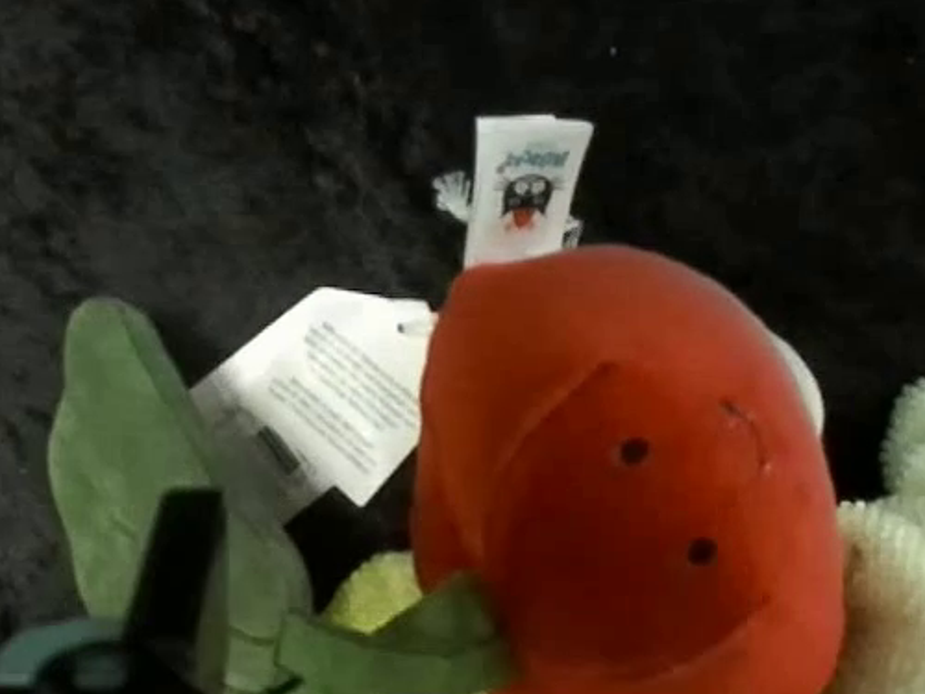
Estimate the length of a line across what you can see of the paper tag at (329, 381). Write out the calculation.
Real span: about 3.8 cm
Endpoints: (280, 315), (396, 470)
Span in pixels = sqrt((396 - 280)^2 + (470 - 315)^2) = 194 px
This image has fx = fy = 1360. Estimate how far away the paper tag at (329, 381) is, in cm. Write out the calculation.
Distance from the camera = focal length * real span / span in pixels = 1360 * 3.8 / 194 = 26.6 cm
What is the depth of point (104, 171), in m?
0.271
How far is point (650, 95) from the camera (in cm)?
25.5
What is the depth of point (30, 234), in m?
0.275
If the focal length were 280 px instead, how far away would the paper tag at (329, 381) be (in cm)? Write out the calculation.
Distance from the camera = focal length * real span / span in pixels = 280 * 3.8 / 194 = 5.5 cm
